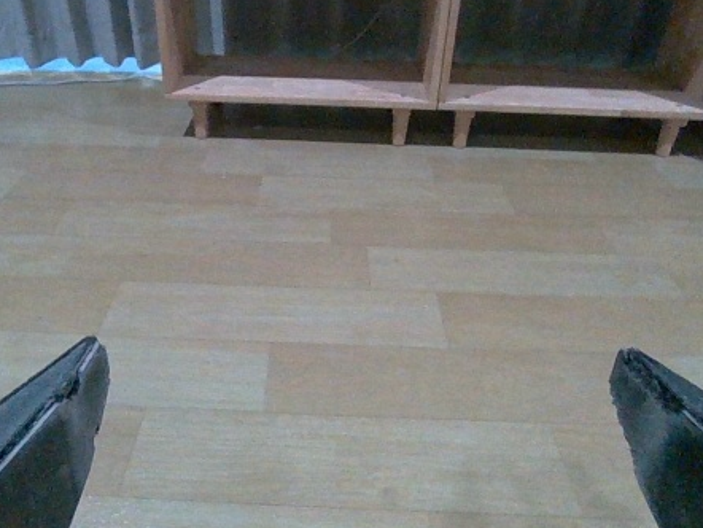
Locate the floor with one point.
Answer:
(271, 256)

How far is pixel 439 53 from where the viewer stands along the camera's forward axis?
137.7 centimetres

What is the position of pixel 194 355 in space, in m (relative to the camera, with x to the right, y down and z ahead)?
(-0.210, 0.122, 0.843)

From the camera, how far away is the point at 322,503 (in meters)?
0.682

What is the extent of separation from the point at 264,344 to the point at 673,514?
0.800m

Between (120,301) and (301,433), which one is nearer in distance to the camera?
(301,433)

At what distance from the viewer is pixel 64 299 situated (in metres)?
0.913

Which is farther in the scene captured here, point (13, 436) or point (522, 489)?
point (522, 489)

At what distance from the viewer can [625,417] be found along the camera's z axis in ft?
0.340

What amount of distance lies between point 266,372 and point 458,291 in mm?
342

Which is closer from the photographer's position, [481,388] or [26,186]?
[481,388]

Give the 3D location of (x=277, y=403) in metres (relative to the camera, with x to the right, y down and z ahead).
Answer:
(-0.092, 0.171, 0.787)

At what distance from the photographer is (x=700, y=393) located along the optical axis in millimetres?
92

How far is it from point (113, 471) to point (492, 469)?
1.378 feet

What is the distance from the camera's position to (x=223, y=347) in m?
0.862

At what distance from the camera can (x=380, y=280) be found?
3.322 ft

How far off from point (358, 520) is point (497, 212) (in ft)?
2.335

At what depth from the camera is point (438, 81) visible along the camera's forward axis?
4.663 ft
